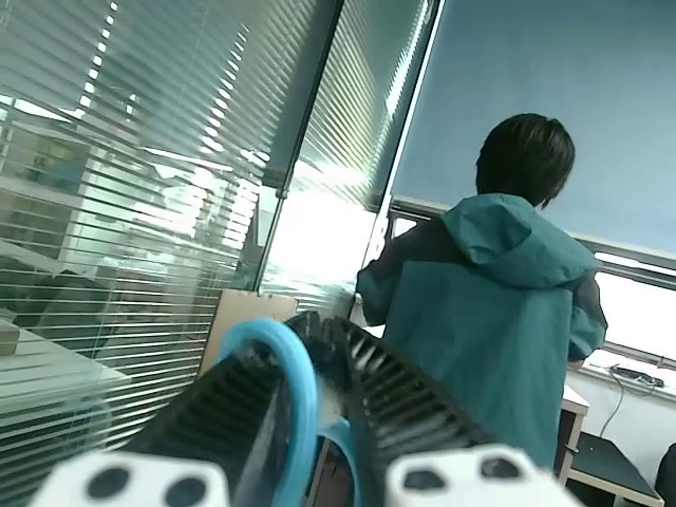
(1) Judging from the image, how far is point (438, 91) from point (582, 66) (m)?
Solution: ~0.57 meters
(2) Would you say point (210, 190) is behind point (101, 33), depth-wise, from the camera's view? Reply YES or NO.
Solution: YES
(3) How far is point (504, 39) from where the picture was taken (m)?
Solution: ~2.01 meters
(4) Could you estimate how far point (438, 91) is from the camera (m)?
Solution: ~2.06 meters
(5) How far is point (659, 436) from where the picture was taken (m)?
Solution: ~1.79 meters
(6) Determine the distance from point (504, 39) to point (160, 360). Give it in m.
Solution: ~1.83 meters
